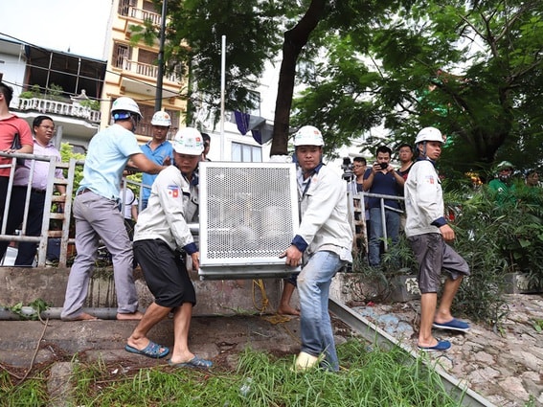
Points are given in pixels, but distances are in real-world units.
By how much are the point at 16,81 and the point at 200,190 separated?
812 inches

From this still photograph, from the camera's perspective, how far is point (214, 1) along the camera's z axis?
263 inches

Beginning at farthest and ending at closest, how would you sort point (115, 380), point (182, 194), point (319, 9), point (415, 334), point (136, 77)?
1. point (136, 77)
2. point (319, 9)
3. point (415, 334)
4. point (182, 194)
5. point (115, 380)

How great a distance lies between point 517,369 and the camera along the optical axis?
11.9 ft

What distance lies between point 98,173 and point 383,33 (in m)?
5.73

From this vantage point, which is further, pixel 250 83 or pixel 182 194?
pixel 250 83

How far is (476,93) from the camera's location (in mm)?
7528

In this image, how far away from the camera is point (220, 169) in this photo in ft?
9.85

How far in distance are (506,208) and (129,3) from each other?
74.4 feet

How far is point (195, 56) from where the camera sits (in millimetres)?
7993

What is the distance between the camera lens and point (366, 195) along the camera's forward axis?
205 inches

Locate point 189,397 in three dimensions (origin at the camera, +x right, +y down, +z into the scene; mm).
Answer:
(-502, 1187, 2491)

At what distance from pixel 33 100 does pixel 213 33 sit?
14540mm

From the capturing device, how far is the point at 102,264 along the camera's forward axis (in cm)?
439

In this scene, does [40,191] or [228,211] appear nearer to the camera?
[228,211]

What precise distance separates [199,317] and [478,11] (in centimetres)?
657

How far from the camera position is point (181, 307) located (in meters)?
3.08

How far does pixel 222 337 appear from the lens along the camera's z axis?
352 cm

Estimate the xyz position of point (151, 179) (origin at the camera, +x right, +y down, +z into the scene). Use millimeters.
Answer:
(-1348, -270, 4617)

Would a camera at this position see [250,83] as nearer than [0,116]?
No

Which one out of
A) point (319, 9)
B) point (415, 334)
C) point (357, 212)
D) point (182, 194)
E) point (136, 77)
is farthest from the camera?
point (136, 77)

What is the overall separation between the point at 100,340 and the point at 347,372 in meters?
1.91

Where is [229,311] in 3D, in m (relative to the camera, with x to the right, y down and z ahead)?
(-0.42, 1.09, 4.11)
